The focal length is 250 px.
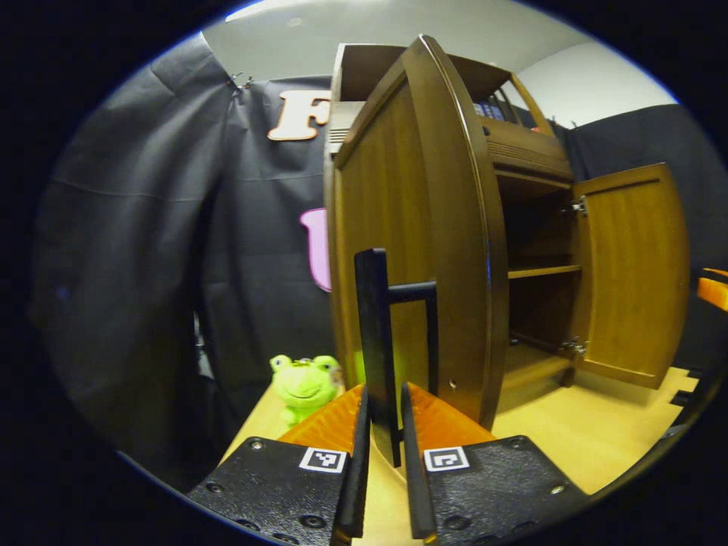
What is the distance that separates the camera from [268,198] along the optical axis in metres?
0.695

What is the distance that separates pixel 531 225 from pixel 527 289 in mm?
229

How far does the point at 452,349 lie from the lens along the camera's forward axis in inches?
4.47

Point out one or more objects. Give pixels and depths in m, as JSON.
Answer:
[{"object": "green frog toy", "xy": [304, 383], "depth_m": 0.386}]

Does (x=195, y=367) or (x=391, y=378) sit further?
(x=195, y=367)

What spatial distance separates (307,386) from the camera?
1.257 ft

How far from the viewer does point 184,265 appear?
44.4cm

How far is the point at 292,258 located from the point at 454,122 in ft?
2.190

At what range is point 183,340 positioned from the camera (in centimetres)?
44.3

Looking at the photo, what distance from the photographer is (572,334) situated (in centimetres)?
43.0

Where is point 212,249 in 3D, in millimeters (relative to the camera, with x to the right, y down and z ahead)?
(-434, -76, 594)

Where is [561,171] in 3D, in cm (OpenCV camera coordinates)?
(45.3, -27.8, 37.8)

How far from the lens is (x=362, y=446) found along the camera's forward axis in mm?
72

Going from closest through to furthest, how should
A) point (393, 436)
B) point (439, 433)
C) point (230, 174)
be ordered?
point (439, 433) → point (393, 436) → point (230, 174)

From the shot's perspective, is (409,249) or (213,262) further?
(213,262)

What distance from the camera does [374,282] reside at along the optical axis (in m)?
0.107

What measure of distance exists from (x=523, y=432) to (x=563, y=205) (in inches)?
24.14

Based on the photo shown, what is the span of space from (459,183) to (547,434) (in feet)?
1.763
